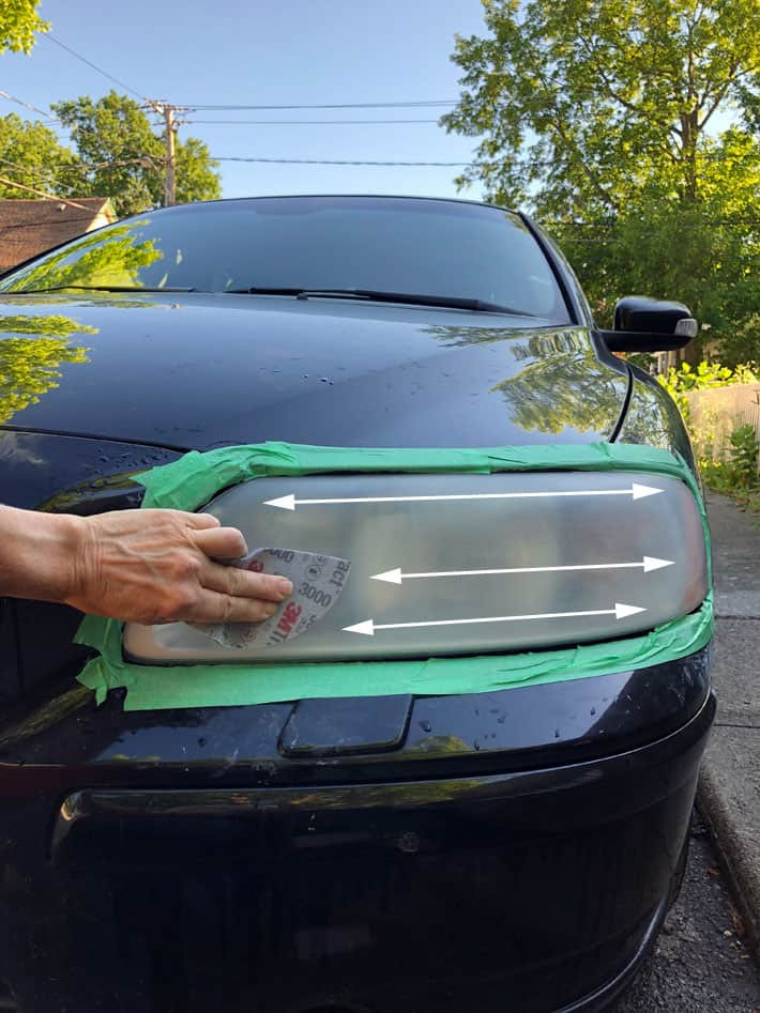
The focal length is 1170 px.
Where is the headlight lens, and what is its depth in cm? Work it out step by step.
Position in the image: (445, 557)
Edge pixels: (128, 626), (702, 545)
Size in the image = √((702 − 128)² + (626 − 545)²) = 580 px
Real size ≈ 50.9 cm
Distance = focal length × real size / size in the image = 1170 × 50.9 / 580 = 102.7 cm
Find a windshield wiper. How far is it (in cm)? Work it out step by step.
Position in the image: (388, 298)
Edge pixels: (225, 290), (533, 313)
Size in the image = √((533 − 225)² + (313 − 290)²) = 309 px
Real size ≈ 46.1 cm
Distance = focal length × real size / size in the image = 1170 × 46.1 / 309 = 174.6 cm
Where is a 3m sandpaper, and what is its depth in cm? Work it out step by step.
Position in the image: (295, 607)
Edge pixels: (218, 643), (347, 559)
Size in the image = √((347 − 218)² + (643 − 559)²) = 154 px
Real size ≈ 13.0 cm
Distance = focal length × real size / size in the image = 1170 × 13.0 / 154 = 98.8 cm
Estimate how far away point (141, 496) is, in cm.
99.6
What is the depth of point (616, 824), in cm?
101.5
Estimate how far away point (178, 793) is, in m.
0.928
